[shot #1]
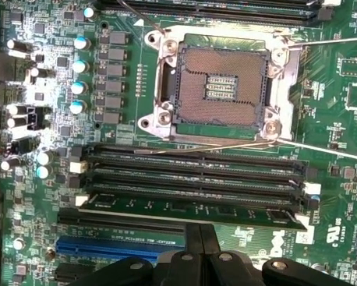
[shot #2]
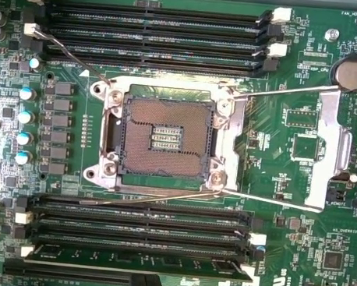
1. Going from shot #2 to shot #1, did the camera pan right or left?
left
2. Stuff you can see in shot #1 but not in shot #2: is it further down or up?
down
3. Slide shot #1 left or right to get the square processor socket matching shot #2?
left
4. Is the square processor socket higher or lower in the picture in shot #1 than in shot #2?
higher
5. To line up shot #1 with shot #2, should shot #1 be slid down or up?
down
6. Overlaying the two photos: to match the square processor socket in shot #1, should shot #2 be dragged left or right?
right
